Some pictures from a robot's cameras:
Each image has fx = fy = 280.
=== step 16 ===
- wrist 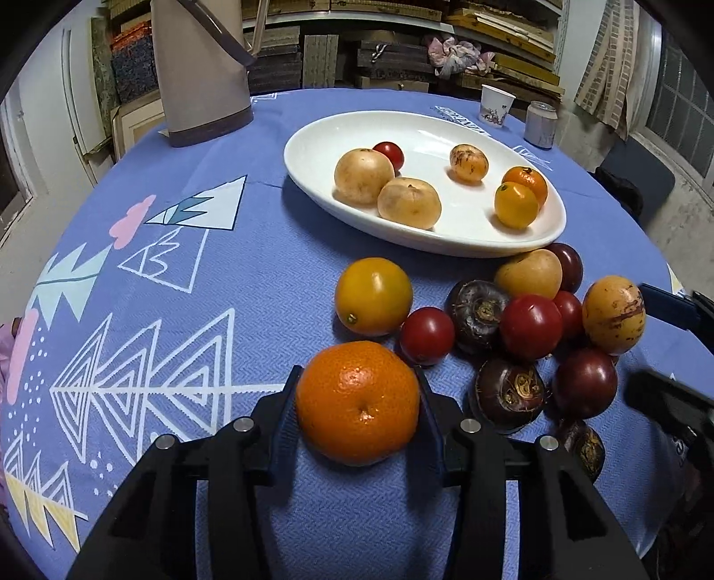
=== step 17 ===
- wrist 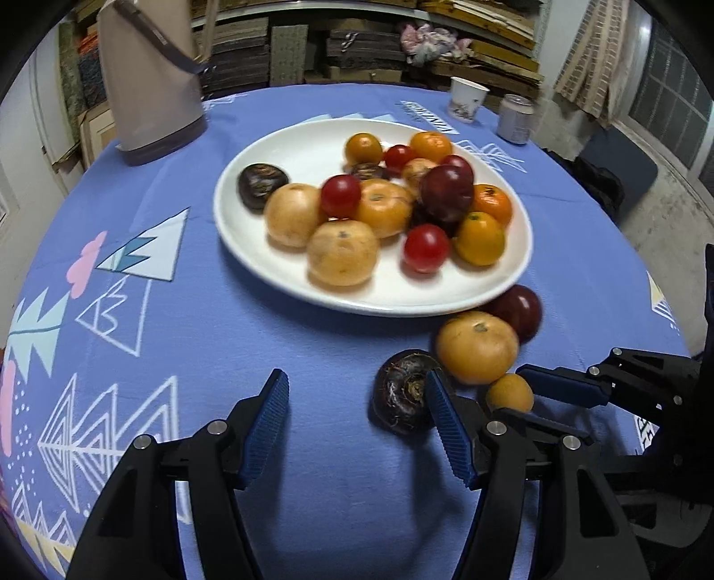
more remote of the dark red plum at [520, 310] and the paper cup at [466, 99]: The paper cup
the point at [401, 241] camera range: 197 millimeters
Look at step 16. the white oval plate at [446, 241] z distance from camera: 137 millimeters
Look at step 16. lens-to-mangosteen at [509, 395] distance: 103 millimeters
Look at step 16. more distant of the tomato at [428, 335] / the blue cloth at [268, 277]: The blue cloth
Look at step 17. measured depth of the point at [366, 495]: 113 millimeters
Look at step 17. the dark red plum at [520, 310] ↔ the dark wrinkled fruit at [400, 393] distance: 88 millimeters
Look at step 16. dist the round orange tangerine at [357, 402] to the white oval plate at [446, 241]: 96 millimeters
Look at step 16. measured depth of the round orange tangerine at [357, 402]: 84 millimeters
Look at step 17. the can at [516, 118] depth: 346 millimeters
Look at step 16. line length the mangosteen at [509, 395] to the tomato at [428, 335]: 47 millimeters
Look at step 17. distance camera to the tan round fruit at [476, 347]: 126 millimeters
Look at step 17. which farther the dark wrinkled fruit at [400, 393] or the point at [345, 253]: The point at [345, 253]
